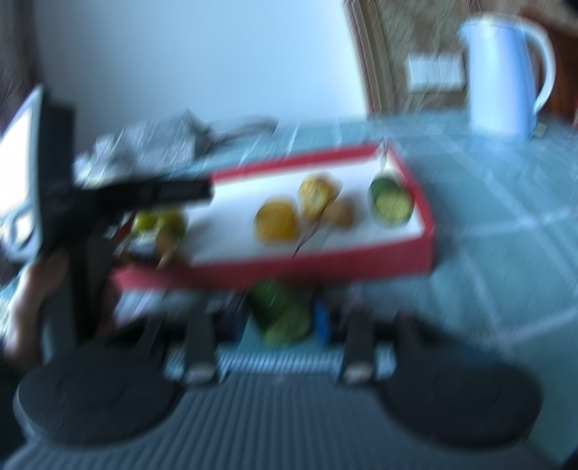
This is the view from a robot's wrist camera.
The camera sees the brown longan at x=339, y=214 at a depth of 223 mm.
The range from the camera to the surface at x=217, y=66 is 692 mm.
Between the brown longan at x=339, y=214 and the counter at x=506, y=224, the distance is 161 mm.
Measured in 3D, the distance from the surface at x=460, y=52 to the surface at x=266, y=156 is 640 mm.
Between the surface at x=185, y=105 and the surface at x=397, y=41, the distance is 670 mm.
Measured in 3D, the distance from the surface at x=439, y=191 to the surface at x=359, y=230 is 112 mm.
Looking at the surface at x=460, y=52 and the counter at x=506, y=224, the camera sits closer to the counter at x=506, y=224.
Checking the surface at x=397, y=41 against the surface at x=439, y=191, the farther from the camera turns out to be the surface at x=397, y=41.
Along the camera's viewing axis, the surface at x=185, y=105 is 773 mm out.
